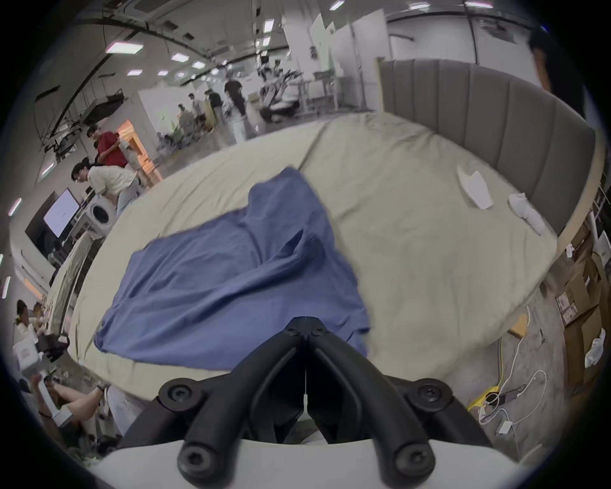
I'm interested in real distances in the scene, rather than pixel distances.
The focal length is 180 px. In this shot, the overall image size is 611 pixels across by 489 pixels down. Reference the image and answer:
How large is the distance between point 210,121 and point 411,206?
698.3 centimetres

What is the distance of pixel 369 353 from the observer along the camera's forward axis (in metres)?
0.176

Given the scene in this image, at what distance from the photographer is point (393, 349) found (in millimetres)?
171

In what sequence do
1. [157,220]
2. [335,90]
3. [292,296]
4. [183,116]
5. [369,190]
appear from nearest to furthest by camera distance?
1. [292,296]
2. [369,190]
3. [157,220]
4. [335,90]
5. [183,116]

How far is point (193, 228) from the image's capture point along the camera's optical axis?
416 millimetres

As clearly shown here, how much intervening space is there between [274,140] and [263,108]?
11.234 feet

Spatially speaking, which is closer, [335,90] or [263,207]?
[263,207]

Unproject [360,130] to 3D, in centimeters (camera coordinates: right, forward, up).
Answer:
(23.6, 65.1, 48.9)

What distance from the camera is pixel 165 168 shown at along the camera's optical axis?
11.877ft

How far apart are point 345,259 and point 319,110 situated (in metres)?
4.110

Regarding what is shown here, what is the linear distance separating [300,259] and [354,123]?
0.833 m

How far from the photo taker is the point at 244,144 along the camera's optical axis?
868 mm

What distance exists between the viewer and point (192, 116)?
4249 mm

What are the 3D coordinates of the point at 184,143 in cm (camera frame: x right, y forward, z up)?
(-415.5, 465.7, 346.6)

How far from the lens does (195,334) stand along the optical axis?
0.701 feet

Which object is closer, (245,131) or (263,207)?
(263,207)

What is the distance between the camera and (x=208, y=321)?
22.6 cm
